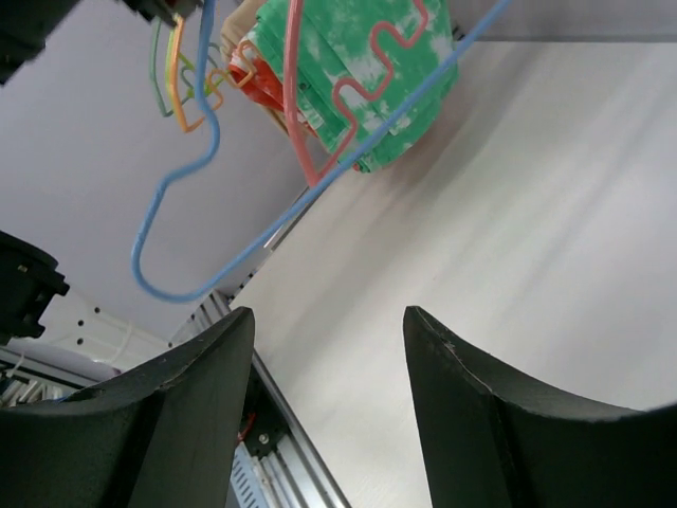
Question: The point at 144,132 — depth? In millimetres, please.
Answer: 692 mm

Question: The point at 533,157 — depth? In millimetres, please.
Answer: 571 mm

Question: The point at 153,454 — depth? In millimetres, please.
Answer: 67 mm

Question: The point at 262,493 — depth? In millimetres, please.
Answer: 549 mm

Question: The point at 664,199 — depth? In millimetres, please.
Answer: 438 mm

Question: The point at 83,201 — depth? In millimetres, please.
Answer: 689 mm

